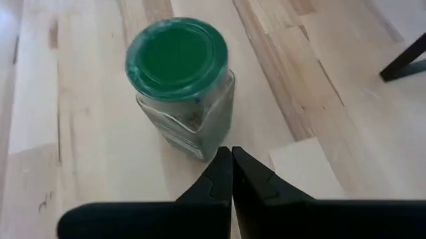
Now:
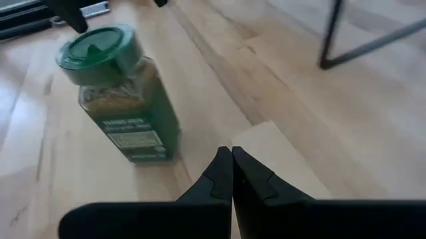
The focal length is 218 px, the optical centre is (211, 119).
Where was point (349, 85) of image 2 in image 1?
[409, 109]
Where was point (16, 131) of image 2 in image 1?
[26, 93]
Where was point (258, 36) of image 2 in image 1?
[314, 11]
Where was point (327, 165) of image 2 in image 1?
hidden
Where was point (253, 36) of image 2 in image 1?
[308, 10]
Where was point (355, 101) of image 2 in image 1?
[411, 132]
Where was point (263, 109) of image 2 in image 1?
[308, 121]
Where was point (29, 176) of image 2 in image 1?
[50, 155]
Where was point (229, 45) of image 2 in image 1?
[277, 19]
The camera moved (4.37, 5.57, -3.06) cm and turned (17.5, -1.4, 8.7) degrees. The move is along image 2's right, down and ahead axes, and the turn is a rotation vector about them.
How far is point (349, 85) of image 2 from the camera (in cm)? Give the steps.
Same point in image 1: (409, 109)
Lens distortion: small
Corrected for the turn = (409, 109) rotated by (-17.5, 1.4, -8.7) degrees = (423, 145)
Parallax in x = 423 - 349 = 74 px
Pixels from centre = 423 - 211 = 212 px
Depth = (focal length · move right - pixels from centre · move ahead) / parallax = (218 · 4.37 - 212 · (-3.06)) / 74 = (952.66 - (-648.72)) / 74 = 1601.38 / 74 = 21.6 cm
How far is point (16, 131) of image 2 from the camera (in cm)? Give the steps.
Same point in image 1: (26, 93)
Lens distortion: small
Corrected for the turn = (26, 93) rotated by (-17.5, 1.4, -8.7) degrees = (33, 188)
Parallax in y = 188 - 131 = 57 px
Pixels from centre = 188 - 119 = 69 px
Depth = (focal length · move down - pixels from centre · move ahead) / parallax = (218 · 5.57 - 69 · (-3.06)) / 57 = (1214.26 - (-211.14)) / 57 = 1425.4 / 57 = 25.0 cm
